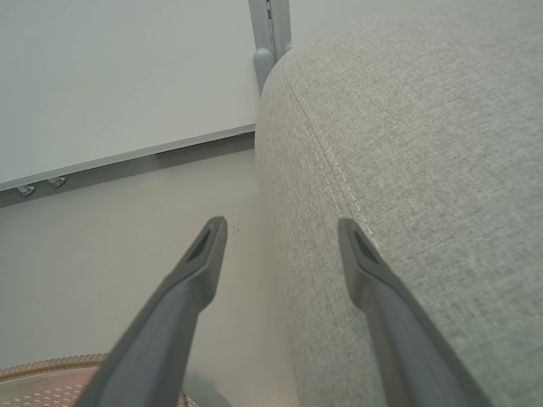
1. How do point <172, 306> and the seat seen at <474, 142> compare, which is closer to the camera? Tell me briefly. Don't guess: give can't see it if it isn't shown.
Point <172, 306>.
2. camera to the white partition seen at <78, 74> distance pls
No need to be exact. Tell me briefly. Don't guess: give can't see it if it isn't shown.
Depth: 20 inches.
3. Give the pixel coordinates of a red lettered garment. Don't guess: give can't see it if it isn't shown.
can't see it
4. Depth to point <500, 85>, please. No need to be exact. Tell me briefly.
Somewhere near 5 inches.
